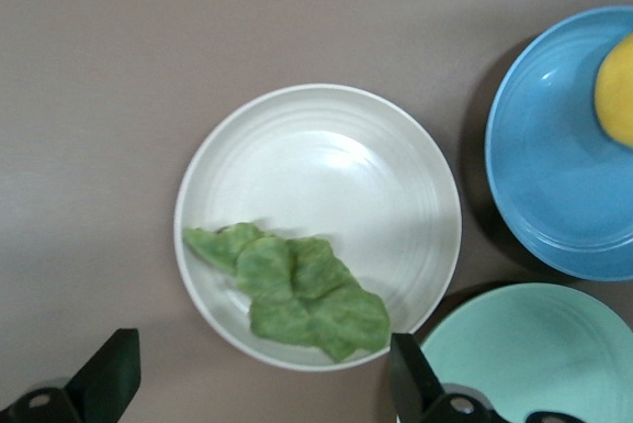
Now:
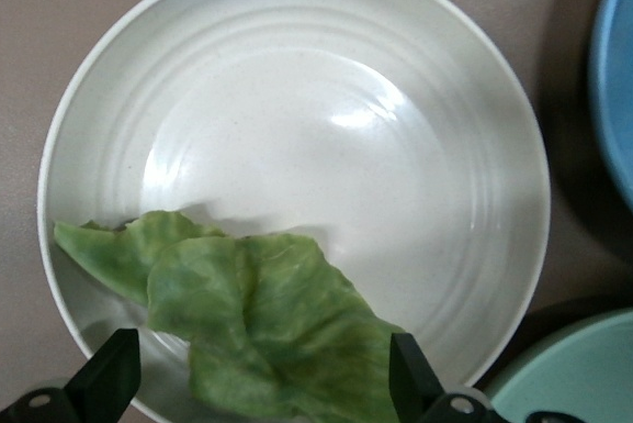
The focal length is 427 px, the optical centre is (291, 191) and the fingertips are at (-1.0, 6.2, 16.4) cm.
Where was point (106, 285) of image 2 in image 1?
[213, 263]
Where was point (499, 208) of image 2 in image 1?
[435, 225]
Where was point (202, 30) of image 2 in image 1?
[267, 120]
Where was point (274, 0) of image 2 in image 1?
[308, 105]
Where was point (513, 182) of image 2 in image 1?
[442, 211]
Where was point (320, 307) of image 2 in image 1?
[331, 281]
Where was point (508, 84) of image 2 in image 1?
[437, 155]
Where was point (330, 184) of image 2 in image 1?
[337, 209]
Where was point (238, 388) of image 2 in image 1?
[285, 324]
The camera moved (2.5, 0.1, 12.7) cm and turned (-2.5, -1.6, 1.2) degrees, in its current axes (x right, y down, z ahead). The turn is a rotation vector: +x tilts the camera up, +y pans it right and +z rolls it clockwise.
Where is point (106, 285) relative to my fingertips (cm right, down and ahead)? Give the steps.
Match in image 1: (213, 263)
Lens distortion: small
Corrected for the turn = (213, 263) rotated by (2.5, 1.6, -1.2) degrees = (227, 245)
Parallax in x = 227 - 106 = 121 px
Pixels from centre = 227 - 291 = -64 px
Depth = (focal length * move right - pixels from centre * move ahead) / parallax = (427 * 2.5 - (-64) * 12.7) / 121 = (1067.5 - (-812.8)) / 121 = 1880.3 / 121 = 15.5 cm
Right of the camera = (x - centre x) * depth / focal length = (106 - 291) * 15.5 / 427 = -6.7 cm
Down from the camera = (y - centre y) * depth / focal length = (285 - 191) * 15.5 / 427 = 3.4 cm
Offset = (right, down, depth) - fingertips = (-6.7, 3.4, 15.5) - (-1.0, 6.2, 16.4) = (-5.7, -2.8, -0.9) cm
Is that point where the fingertips would close? no
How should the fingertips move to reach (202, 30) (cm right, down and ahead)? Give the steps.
Match in image 1: (267, 120)
Lens distortion: small
Corrected for the turn = (267, 120) rotated by (2.5, 1.6, -1.2) degrees = (277, 101)
Parallax in x = 277 - 202 = 75 px
Pixels from centre = 277 - 291 = -14 px
Depth = (focal length * move right - pixels from centre * move ahead) / parallax = (427 * 2.5 - (-14) * 12.7) / 75 = (1067.5 - (-177.8)) / 75 = 1245.3 / 75 = 16.6 cm
Right of the camera = (x - centre x) * depth / focal length = (202 - 291) * 16.6 / 427 = -3.5 cm
Down from the camera = (y - centre y) * depth / focal length = (30 - 191) * 16.6 / 427 = -6.3 cm
Offset = (right, down, depth) - fingertips = (-3.5, -6.3, 16.6) - (-1.0, 6.2, 16.4) = (-2.5, -12.5, 0.2) cm
Is that point where the fingertips would close? no
